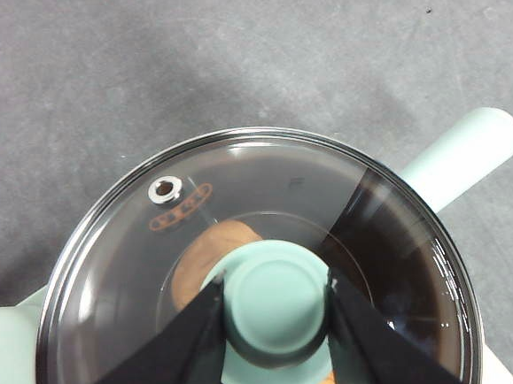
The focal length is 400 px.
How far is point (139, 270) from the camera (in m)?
0.15
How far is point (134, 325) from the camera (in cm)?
15.1
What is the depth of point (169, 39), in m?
0.35
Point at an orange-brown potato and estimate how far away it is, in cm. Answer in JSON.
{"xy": [203, 256], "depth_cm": 15.9}
